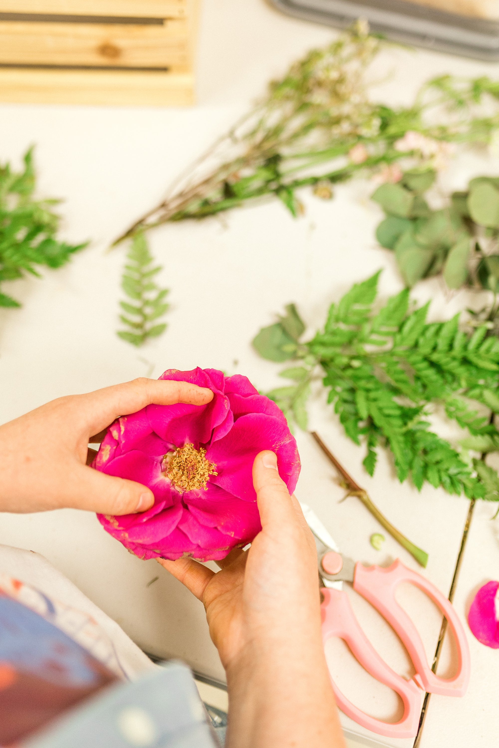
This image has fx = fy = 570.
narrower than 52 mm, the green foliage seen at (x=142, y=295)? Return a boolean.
True
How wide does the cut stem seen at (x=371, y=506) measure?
Close to 6 mm.
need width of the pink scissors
88 mm, roughly.
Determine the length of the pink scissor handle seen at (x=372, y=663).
Probably 104 mm.
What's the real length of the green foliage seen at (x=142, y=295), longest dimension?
Probably 82 mm.
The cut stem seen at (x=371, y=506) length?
Around 119 mm long.
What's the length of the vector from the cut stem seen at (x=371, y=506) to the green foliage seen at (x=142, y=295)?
Close to 226 mm.
